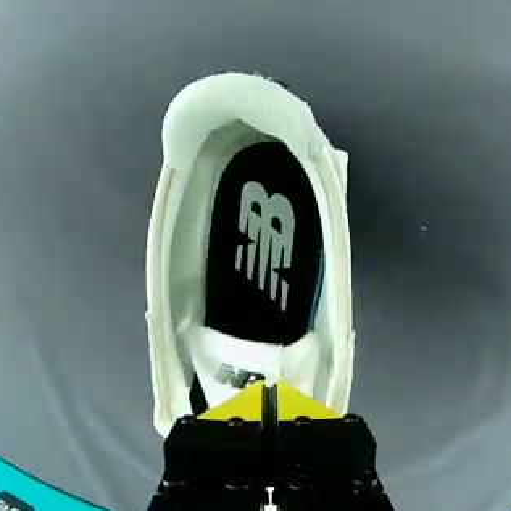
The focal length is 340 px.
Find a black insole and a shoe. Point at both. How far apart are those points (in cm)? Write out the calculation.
Black insole: at (265, 224), depth ≈ 16.2 cm
Shoe: at (247, 252), depth ≈ 16.3 cm
Gap across the image ≈ 1.6 cm
Depth gap = 16.3 - 16.2 = 0.1 cm
Straight-line distance = √(gap across the image² + depth gap²) = √(1.6² + 0.1²) = 1.6 cm
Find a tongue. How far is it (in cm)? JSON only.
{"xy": [229, 365], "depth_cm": 13.2}
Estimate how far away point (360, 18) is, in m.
0.182
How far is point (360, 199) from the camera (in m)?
0.198
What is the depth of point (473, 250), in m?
0.196
